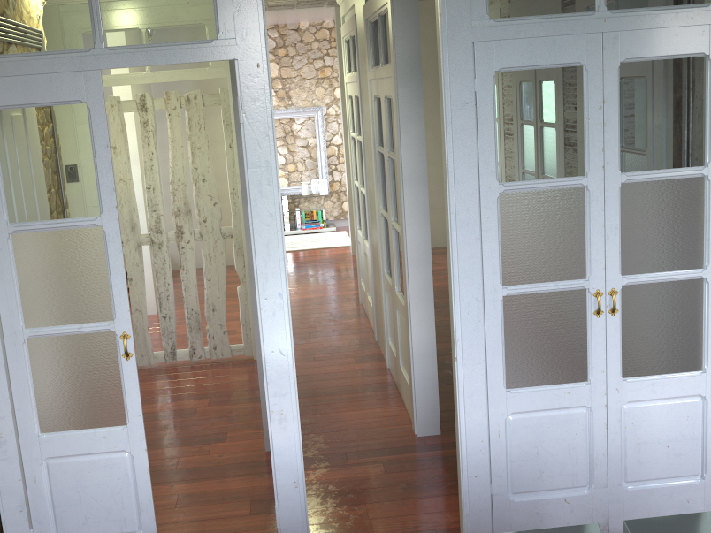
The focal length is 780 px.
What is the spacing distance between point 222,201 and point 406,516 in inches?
244

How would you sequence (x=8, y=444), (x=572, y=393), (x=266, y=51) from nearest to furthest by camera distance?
1. (x=266, y=51)
2. (x=8, y=444)
3. (x=572, y=393)

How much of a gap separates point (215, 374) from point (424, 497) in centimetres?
237

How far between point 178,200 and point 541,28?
139 inches

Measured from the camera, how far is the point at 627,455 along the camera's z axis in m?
3.50

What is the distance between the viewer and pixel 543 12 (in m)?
3.05

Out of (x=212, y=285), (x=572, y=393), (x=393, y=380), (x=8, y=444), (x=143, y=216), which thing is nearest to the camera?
(x=8, y=444)

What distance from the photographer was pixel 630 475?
11.6 ft

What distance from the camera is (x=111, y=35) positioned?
114 inches

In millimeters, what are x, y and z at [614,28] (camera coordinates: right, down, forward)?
(1010, -930, 3068)

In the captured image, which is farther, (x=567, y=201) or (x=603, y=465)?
(x=603, y=465)

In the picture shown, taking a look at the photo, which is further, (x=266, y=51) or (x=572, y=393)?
(x=572, y=393)

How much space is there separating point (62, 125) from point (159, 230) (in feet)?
9.80

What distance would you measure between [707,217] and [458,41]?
1.28 metres

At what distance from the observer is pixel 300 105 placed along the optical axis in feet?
36.9

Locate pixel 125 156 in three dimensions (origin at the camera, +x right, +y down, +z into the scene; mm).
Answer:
(-1723, -826, 5757)

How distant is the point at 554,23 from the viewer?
9.97 feet

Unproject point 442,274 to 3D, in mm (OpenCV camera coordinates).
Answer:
(930, 82, 8449)

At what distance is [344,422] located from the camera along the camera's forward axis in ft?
16.1

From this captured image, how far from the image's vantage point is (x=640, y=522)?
249 cm

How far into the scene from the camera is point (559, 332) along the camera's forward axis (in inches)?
132

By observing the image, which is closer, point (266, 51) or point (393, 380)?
point (266, 51)

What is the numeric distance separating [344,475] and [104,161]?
2191 mm
